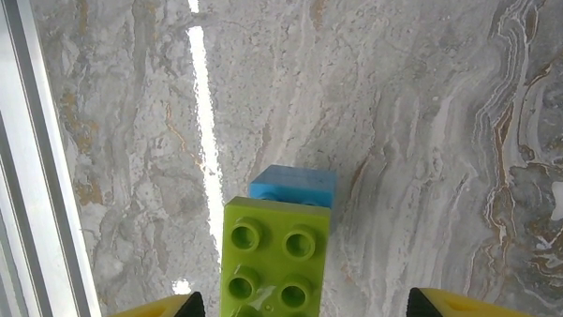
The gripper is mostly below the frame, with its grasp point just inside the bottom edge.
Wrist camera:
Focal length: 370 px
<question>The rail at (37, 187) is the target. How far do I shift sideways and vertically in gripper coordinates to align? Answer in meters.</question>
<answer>left by 0.173 m / down by 0.040 m</answer>
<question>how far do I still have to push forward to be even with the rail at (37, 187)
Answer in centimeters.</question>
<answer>14.2 cm</answer>
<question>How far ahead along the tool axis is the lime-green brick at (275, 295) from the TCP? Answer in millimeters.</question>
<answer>15 mm</answer>
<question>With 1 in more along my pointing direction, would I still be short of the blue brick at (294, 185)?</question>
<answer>yes</answer>
